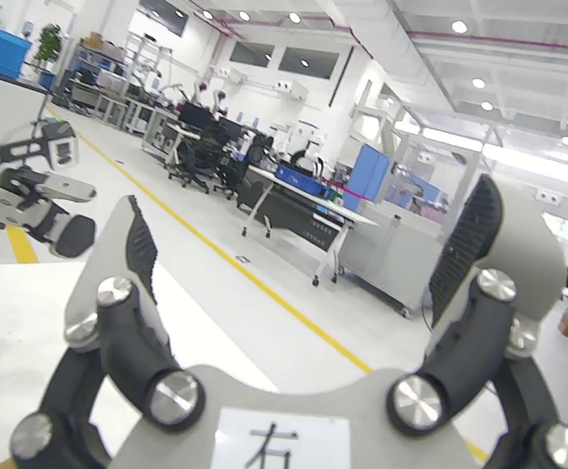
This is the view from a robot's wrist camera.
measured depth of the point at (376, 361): 8.0 feet
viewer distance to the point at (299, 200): 11.7 feet
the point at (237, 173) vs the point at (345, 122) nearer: the point at (237, 173)
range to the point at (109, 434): 1.5 feet
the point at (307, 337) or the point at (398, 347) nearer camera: the point at (307, 337)
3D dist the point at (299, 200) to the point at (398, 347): 5.5 feet
